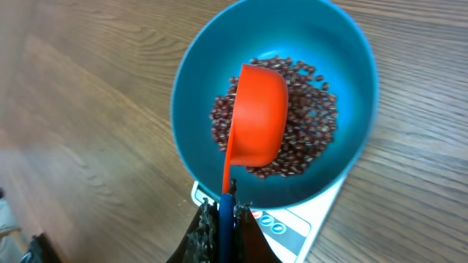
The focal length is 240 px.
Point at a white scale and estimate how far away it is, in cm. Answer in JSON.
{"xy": [289, 226], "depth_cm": 23.9}
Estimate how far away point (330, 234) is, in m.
0.238
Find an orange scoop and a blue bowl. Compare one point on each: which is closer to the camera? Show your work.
Orange scoop: pixel (260, 104), depth ~ 14.5 cm
Blue bowl: pixel (303, 29), depth ~ 20.0 cm
Compare the depths: 14.5 < 20.0
Closer to the camera: orange scoop
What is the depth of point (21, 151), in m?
0.614
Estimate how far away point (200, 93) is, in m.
0.244
